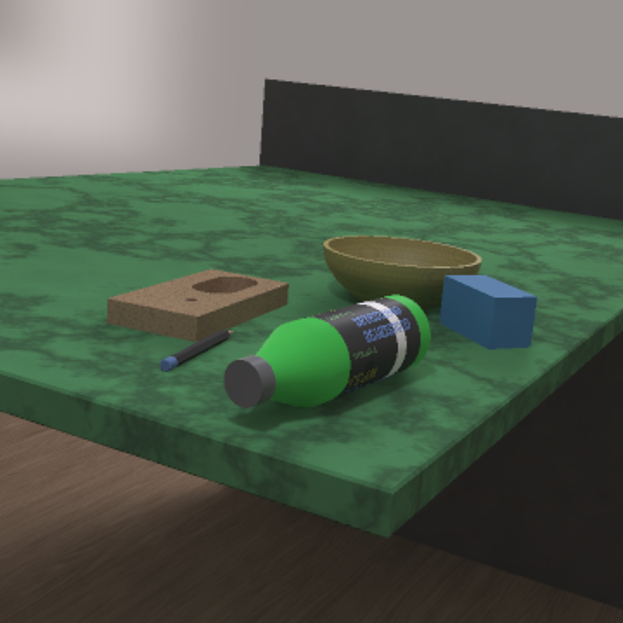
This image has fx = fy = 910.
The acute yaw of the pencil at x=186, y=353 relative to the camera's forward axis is 20 deg.
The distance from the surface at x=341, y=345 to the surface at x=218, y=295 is 23.4 cm.
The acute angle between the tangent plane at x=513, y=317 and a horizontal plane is 90 deg.
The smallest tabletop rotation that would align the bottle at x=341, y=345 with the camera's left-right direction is 53 deg.
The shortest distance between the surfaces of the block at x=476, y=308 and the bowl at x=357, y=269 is 0.7 cm.
